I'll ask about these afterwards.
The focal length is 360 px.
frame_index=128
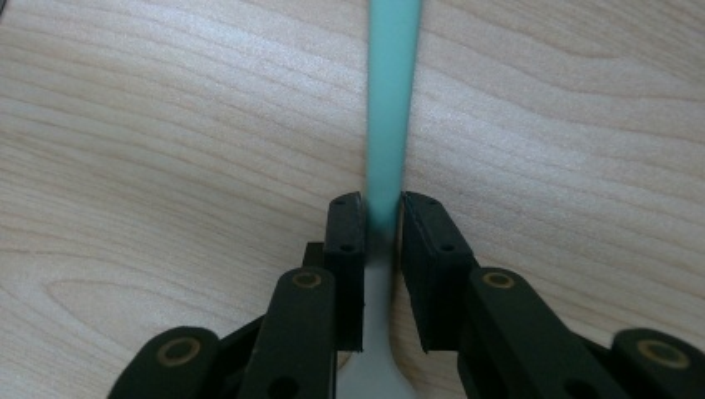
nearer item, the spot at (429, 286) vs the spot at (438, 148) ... spot at (429, 286)
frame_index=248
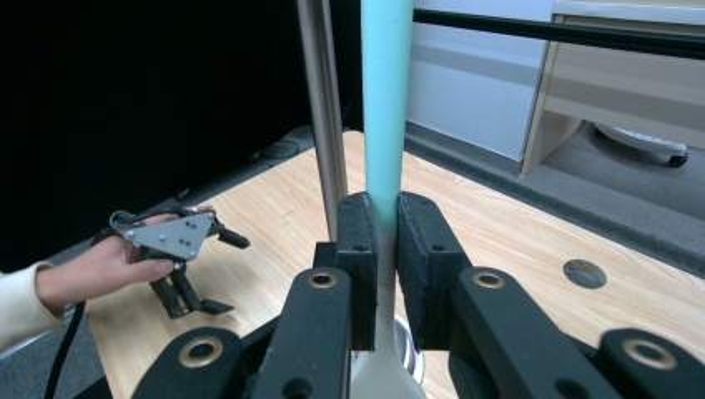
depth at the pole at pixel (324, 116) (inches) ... 8.7
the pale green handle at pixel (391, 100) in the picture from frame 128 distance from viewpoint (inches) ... 3.4
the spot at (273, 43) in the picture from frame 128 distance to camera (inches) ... 4.2
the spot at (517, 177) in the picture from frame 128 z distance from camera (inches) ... 4.3
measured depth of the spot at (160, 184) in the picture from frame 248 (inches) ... 61.8
